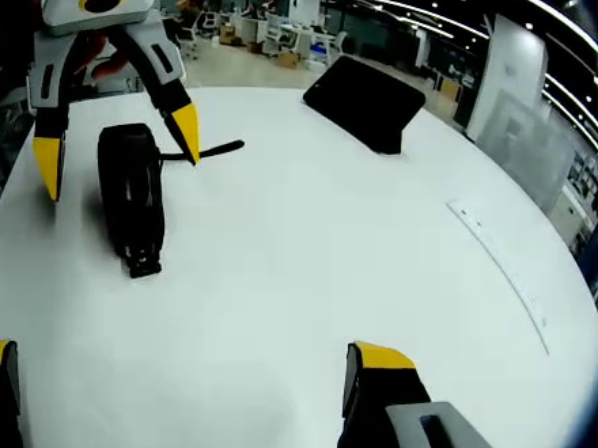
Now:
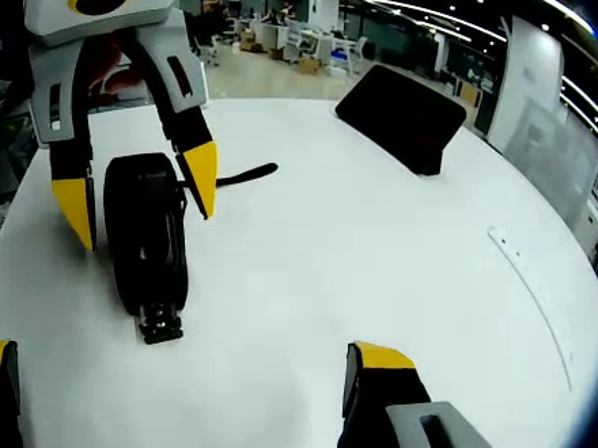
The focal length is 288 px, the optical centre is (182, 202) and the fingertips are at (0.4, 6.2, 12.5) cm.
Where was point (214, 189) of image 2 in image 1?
[196, 144]
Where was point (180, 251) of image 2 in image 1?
[157, 199]
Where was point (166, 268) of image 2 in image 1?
[147, 208]
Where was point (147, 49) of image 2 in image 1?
[134, 38]
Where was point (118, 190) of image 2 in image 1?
[109, 147]
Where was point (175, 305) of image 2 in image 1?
[154, 244]
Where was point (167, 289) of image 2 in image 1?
[148, 229]
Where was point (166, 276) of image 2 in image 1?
[147, 214]
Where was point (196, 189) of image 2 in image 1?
[183, 139]
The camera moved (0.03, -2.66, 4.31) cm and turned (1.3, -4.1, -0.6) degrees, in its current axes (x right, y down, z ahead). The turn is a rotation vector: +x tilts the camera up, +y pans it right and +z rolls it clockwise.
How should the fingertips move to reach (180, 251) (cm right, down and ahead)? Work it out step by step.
In image 1: (157, 199)
Lens distortion: small
With the camera's turn undone = (157, 199) rotated by (-1.3, 4.1, 0.6) degrees = (178, 205)
Disparity in y = 205 − 251 = -46 px
Pixels from centre = 205 − 202 = 3 px
Depth = (focal length × move down − pixels from centre × move ahead) ÷ disparity = (288 × (-2.66) − 3 × 4.31) ÷ (-46) = (-766.08 − 12.93) ÷ (-46) = -779.01 ÷ (-46) = 16.9 cm
Right of the camera = (x − centre x) × depth ÷ focal length = (180 − 182) × 16.9 ÷ 288 = -0.1 cm
Down from the camera = (y − centre y) × depth ÷ focal length = (251 − 202) × 16.9 ÷ 288 = 2.9 cm
Offset = (right, down, depth) − fingertips = (-0.1, 2.9, 16.9) − (0.4, 6.2, 12.5) = (-0.5, -3.3, 4.4) cm
Between the fingers? no
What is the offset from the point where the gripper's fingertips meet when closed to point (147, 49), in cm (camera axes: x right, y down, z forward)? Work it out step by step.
In image 1: (134, 38)
Lens distortion: too large to triangulate
Estimated depth ≈ 14.3 cm
Right of the camera ≈ -2.0 cm
Down from the camera ≈ -8.5 cm
Offset = (right, down, depth) − fingertips = (-2.0, -8.5, 14.3) − (0.4, 6.2, 12.5) = (-2.4, -14.7, 1.8) cm
Between the fingers? no
